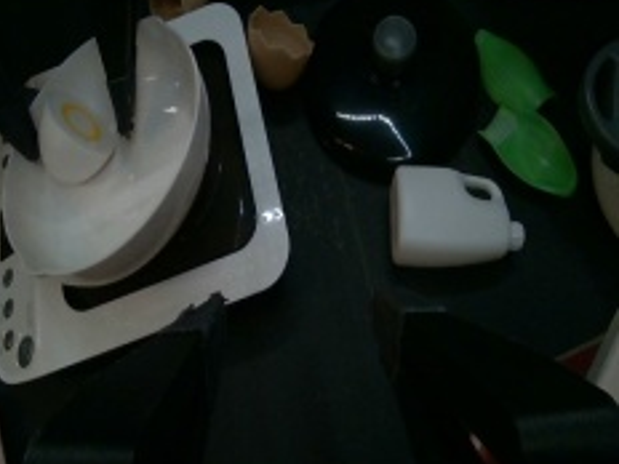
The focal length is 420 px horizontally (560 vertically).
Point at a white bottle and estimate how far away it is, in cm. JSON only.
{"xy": [457, 212], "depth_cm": 24.2}
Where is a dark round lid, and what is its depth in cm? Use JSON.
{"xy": [388, 92], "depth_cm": 27.8}
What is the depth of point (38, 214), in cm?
25.5
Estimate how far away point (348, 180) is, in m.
0.29
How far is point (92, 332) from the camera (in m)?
0.25
